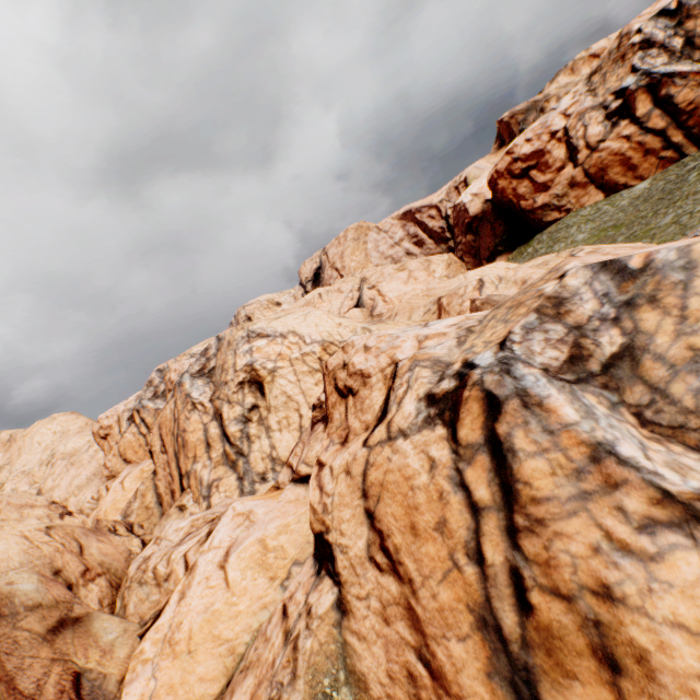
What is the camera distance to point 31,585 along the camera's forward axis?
10867mm

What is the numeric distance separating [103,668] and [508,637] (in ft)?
39.2

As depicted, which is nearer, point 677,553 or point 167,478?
point 677,553

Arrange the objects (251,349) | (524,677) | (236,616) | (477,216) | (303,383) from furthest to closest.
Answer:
(477,216) → (251,349) → (303,383) → (236,616) → (524,677)

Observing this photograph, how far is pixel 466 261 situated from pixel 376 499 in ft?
172

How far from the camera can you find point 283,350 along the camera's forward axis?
2525 centimetres

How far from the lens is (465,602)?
233 inches

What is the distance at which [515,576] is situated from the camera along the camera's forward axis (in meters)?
5.32

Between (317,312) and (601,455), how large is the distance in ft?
83.4

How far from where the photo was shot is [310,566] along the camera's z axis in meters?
9.92

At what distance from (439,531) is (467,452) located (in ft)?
5.06

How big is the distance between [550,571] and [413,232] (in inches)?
2887

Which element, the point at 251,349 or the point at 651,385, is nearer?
the point at 651,385

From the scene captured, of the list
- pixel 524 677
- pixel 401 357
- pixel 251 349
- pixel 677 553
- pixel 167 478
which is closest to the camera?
pixel 677 553

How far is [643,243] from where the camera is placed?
2314 cm

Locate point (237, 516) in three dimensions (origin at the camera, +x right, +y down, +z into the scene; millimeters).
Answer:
(-4284, 6374, 13375)

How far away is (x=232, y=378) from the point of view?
992 inches

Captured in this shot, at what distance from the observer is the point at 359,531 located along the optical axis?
8.05 m

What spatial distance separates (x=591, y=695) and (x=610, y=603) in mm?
1185

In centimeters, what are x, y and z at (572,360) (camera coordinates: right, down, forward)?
(383, 18, 602)

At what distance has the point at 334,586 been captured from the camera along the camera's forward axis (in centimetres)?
850

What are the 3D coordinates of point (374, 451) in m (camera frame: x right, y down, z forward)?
(0.58, 2.39, 8.28)

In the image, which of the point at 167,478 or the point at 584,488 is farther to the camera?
the point at 167,478
